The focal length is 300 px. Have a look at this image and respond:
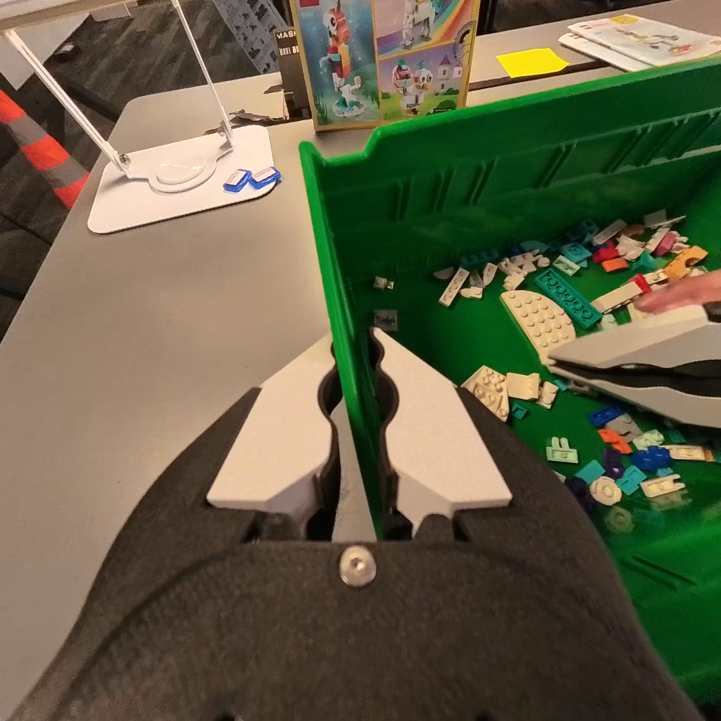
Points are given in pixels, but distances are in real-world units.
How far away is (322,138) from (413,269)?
294 mm

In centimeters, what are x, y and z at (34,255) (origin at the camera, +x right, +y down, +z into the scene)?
(-167.4, -53.7, 155.5)

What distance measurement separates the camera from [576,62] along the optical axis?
427 millimetres

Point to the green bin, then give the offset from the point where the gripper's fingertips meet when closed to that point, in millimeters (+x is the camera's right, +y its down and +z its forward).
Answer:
[507,183], offset (86, -89, 25)

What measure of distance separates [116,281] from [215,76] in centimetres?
303.8

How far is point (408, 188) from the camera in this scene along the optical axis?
0.162 m

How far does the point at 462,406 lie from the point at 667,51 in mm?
653

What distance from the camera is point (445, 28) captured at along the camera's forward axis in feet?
1.029

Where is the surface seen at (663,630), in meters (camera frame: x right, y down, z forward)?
(0.097, 0.086, 0.096)

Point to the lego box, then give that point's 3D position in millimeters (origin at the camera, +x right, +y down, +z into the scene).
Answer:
(384,58), at (27, -336, 337)

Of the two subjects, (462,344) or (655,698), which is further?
(462,344)

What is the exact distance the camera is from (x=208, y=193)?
35.7 centimetres

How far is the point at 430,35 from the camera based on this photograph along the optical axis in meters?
0.319

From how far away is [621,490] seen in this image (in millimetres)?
173

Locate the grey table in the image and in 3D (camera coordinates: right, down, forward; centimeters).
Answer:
(163, 312), at (-18.3, -4.5, 28.1)

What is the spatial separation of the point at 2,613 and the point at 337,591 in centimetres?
27.6

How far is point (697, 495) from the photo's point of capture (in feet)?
0.561

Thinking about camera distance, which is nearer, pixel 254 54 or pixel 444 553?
pixel 444 553

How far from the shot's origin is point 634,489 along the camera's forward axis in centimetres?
17.2

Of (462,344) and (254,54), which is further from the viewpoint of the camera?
(254,54)
